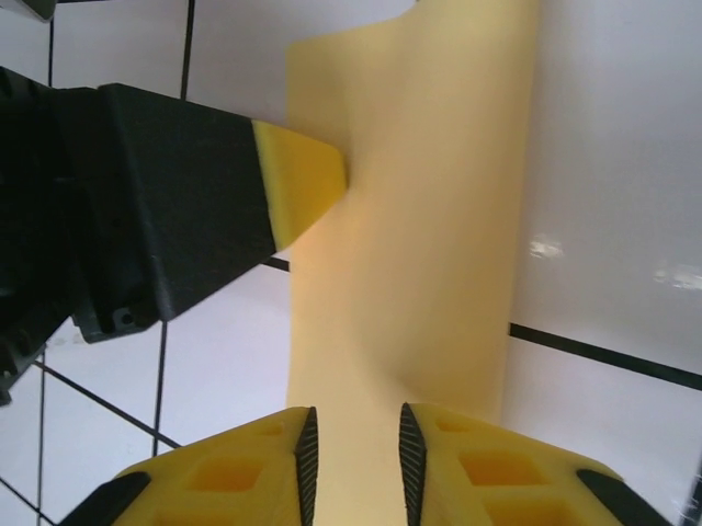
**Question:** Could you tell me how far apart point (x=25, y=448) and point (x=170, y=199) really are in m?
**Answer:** Around 0.273 m

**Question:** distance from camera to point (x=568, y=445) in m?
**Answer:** Around 0.123 m

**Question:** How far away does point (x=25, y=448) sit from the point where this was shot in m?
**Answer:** Around 0.275 m

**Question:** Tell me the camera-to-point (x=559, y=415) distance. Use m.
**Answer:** Around 0.123 m

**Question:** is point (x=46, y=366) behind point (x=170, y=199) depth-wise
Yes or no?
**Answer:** Yes

